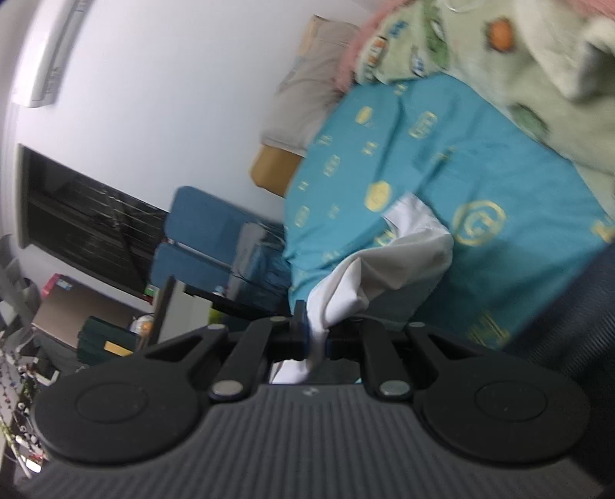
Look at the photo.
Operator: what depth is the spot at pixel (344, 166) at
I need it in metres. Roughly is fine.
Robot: About 0.85 metres
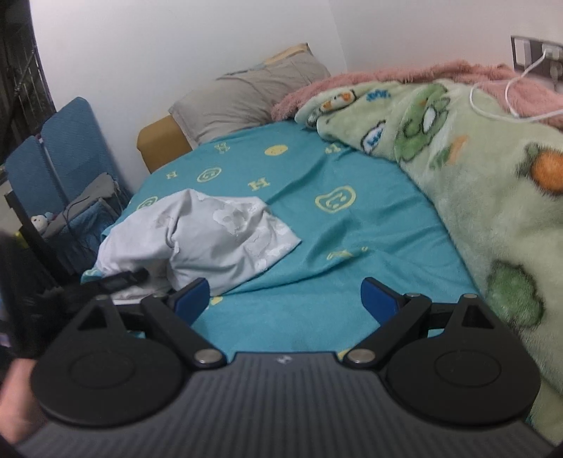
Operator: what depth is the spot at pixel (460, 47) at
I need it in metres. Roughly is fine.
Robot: About 0.50 metres
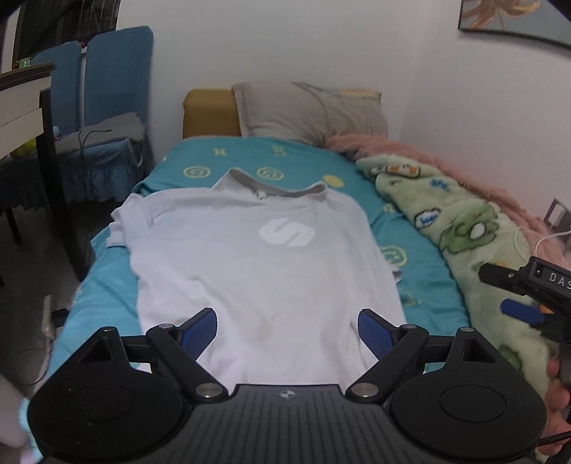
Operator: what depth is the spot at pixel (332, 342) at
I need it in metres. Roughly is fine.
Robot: About 0.32 metres
